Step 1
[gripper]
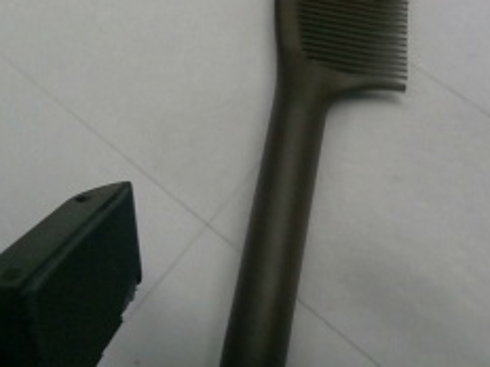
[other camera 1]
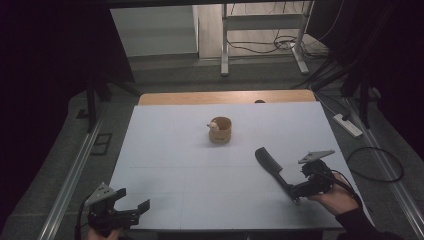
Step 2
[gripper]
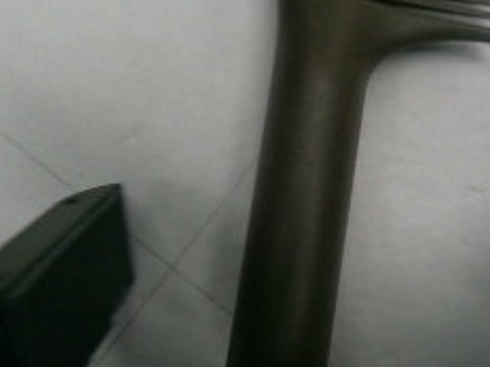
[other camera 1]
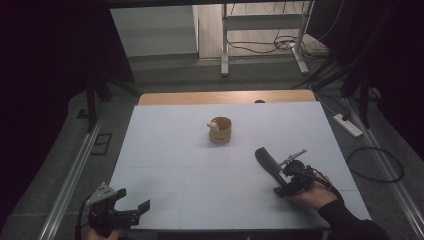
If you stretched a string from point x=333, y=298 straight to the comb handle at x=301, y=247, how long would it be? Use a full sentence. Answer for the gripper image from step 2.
From point x=333, y=298 to the comb handle at x=301, y=247 it is 1.0 cm.
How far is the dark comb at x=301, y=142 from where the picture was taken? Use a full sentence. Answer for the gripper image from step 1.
The camera is separated from the dark comb at x=301, y=142 by 14.9 cm.
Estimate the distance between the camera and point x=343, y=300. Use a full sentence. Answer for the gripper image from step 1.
Point x=343, y=300 appears at a camera distance of 14.7 cm.
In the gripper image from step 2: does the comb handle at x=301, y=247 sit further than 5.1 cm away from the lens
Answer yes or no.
yes
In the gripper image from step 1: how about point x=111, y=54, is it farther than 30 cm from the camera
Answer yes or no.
no
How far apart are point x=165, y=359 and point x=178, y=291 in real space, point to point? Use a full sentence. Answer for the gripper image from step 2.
The distance from point x=165, y=359 to point x=178, y=291 is 1.5 cm.
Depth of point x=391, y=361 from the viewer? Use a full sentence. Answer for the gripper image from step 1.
Seen from the camera, point x=391, y=361 lies at a depth of 14.0 cm.
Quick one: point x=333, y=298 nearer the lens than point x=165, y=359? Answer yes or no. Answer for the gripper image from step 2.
yes
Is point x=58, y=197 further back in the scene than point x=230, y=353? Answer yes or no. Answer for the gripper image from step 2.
yes
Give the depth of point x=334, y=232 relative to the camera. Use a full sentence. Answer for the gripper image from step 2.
The image puts point x=334, y=232 at a depth of 8.2 cm.
